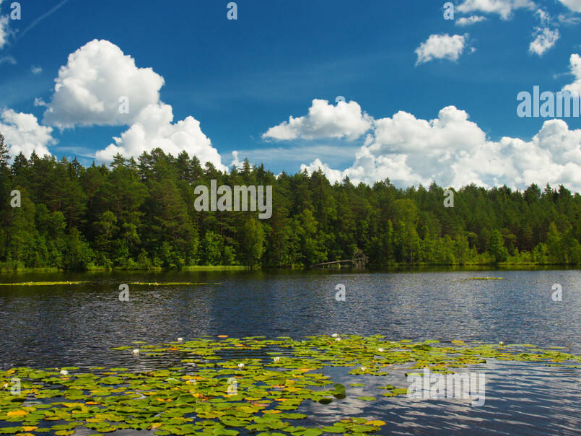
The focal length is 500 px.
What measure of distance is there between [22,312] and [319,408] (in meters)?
27.1

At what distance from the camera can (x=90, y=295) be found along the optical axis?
149 feet

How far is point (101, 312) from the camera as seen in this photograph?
3299cm

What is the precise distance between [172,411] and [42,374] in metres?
6.66

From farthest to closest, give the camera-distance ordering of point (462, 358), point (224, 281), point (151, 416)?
1. point (224, 281)
2. point (462, 358)
3. point (151, 416)

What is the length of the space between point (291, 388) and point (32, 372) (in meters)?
8.76

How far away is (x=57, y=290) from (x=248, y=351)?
37818 millimetres

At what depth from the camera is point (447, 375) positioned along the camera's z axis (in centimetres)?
1638

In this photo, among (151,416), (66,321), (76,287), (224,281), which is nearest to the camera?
(151,416)

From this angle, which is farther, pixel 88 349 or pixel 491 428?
pixel 88 349

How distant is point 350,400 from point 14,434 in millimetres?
8098

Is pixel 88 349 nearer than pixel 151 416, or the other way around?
pixel 151 416

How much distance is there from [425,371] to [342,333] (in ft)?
29.0

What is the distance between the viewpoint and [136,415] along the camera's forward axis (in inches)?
442

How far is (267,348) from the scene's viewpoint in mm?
21085

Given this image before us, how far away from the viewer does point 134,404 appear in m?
12.1

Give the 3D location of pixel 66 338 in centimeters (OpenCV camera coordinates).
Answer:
(-1078, 580, 2310)

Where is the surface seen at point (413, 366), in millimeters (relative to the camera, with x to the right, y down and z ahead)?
(4151, 5087, 17700)

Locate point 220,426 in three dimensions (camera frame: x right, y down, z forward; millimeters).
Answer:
(-1522, 4499, 10661)

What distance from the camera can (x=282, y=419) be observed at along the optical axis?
11472 millimetres

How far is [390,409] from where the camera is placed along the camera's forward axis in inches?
501

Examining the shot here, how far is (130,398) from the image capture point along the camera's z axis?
41.5 feet

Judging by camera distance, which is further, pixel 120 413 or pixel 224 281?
pixel 224 281
